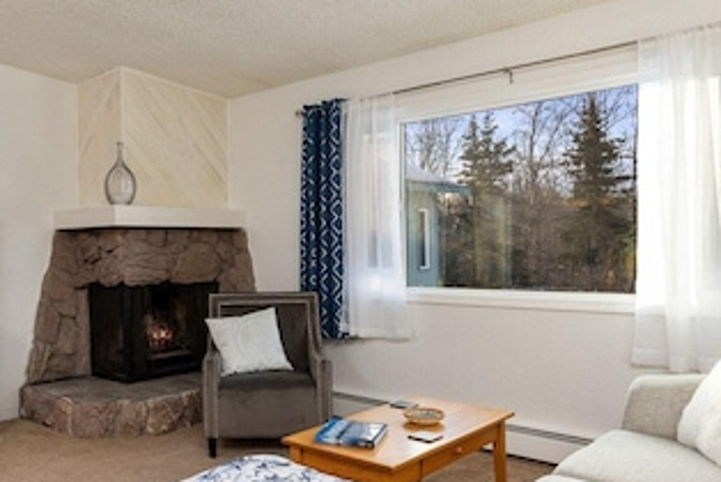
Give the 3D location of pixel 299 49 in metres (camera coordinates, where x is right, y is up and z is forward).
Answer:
(-0.40, 1.17, 4.04)

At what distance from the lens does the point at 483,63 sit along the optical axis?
13.0 feet

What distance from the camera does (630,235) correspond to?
3705 millimetres

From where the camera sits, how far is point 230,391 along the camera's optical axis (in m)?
3.47

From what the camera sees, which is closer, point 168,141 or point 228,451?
point 228,451

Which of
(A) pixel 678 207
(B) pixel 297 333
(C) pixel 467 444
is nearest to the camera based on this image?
(C) pixel 467 444

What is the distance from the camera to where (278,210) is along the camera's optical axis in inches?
188

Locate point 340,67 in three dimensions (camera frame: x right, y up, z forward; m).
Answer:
(-0.16, 1.15, 4.43)

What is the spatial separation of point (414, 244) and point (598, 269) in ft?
3.46

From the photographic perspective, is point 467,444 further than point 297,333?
No

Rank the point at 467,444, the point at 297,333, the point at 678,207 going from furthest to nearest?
the point at 297,333 → the point at 678,207 → the point at 467,444

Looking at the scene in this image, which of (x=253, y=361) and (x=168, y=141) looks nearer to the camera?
(x=253, y=361)

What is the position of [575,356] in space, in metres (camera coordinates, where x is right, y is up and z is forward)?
(1.06, -0.61, 3.71)

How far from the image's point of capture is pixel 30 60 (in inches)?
157

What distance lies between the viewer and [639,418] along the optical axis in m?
2.80

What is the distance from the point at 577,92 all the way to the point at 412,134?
3.27 ft

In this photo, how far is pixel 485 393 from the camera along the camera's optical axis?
3.95 metres

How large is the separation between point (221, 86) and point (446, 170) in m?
1.74

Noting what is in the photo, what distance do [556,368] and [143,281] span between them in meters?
2.53

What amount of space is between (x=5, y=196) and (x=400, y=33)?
2.72 m

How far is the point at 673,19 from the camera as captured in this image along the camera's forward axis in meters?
3.48

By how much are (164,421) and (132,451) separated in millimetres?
398

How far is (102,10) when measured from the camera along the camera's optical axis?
3.31 meters
